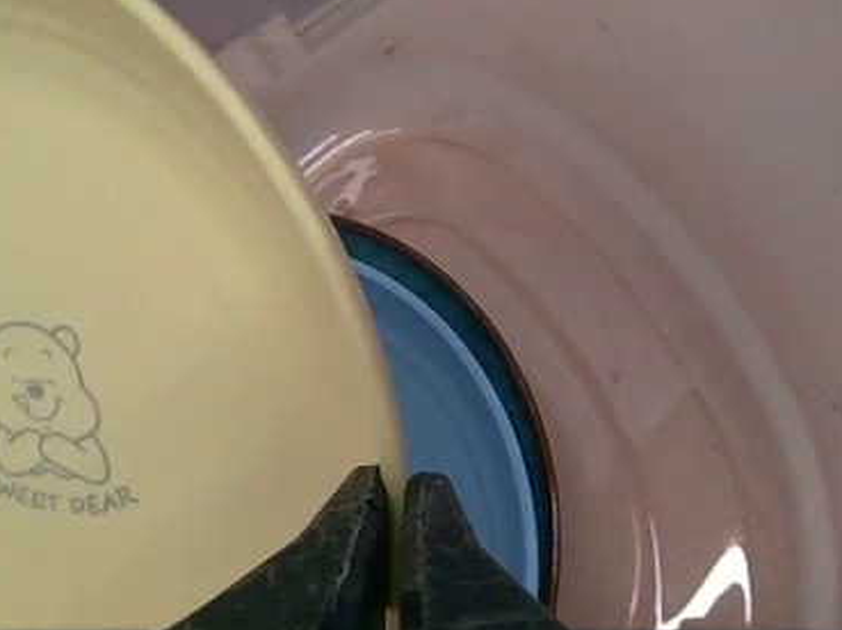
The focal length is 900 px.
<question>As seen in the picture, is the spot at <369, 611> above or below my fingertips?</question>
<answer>The spot at <369, 611> appears below the fingertips in the picture.</answer>
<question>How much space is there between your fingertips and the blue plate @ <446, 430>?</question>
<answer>About 10.2 cm.</answer>
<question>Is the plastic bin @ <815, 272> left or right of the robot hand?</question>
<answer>I'd say right.</answer>
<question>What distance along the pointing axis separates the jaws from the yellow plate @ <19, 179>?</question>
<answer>Approximately 4.8 cm.</answer>
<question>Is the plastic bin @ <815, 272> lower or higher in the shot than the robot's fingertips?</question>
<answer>The plastic bin @ <815, 272> is higher in the shot.</answer>
